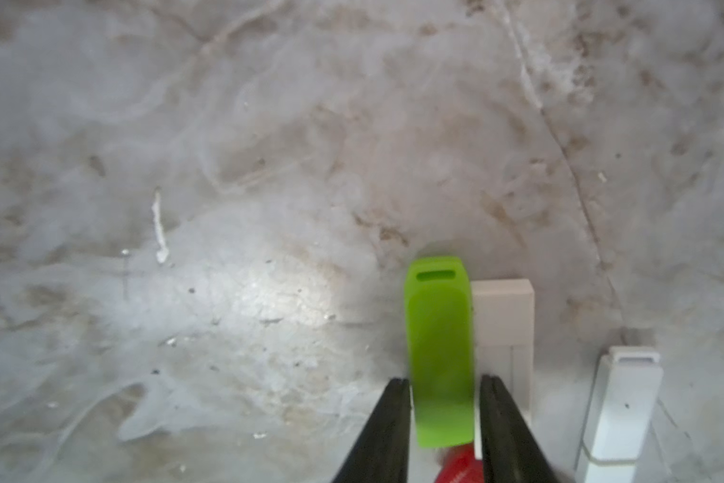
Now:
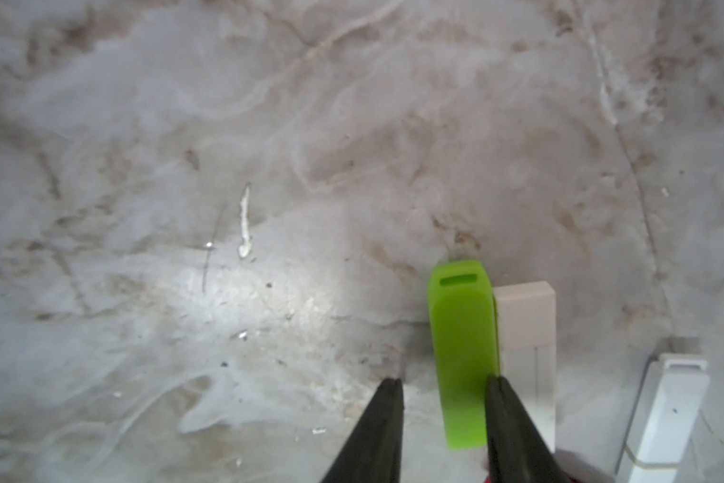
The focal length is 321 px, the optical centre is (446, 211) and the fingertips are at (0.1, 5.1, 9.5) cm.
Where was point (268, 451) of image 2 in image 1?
[211, 457]
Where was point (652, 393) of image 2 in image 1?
[603, 388]
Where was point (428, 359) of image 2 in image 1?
[366, 360]
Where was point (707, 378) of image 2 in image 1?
[660, 370]
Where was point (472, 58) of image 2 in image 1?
[378, 45]
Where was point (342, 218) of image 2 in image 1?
[259, 219]
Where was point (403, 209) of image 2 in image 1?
[322, 207]
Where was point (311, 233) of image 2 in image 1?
[228, 235]
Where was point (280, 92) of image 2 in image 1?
[179, 91]
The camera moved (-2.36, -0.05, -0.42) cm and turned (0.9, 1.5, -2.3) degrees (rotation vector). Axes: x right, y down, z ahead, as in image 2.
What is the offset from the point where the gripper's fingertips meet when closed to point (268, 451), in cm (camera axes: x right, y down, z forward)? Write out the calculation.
Same point in image 1: (211, 457)
Lens distortion: small
With the camera's turn undone = (211, 457) rotated by (-0.9, -1.5, 2.3) degrees = (185, 460)
Disparity in x = 185 - 268 = -83 px
Pixels from centre = 185 - 446 = -261 px
Depth = (focal length * move right - pixels from centre * move ahead) / disparity = (321 * (-2.36) - (-261) * (-0.42)) / (-83) = (-757.56 - 109.62) / (-83) = -867.18 / (-83) = 10.4 cm
Right of the camera: about -5.8 cm
Down from the camera: about 7.2 cm
Offset = (right, down, depth) - fingertips = (-5.8, 7.2, 10.4) - (0.1, 5.1, 9.5) = (-5.9, 2.1, 0.9) cm
Between the fingers? no
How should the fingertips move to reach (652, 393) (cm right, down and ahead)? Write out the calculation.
Same point in image 1: (603, 388)
Lens distortion: small
With the camera's turn undone = (603, 388) rotated by (-0.9, -1.5, 2.3) degrees = (587, 398)
Disparity in x = 587 - 652 = -65 px
Pixels from centre = 587 - 446 = 141 px
Depth = (focal length * move right - pixels from centre * move ahead) / disparity = (321 * (-2.36) - 141 * (-0.42)) / (-65) = (-757.56 - (-59.22)) / (-65) = -698.34 / (-65) = 10.7 cm
Right of the camera: about 6.9 cm
Down from the camera: about 5.6 cm
Offset = (right, down, depth) - fingertips = (6.9, 5.6, 10.7) - (0.1, 5.1, 9.5) = (6.8, 0.5, 1.2) cm
Between the fingers? no
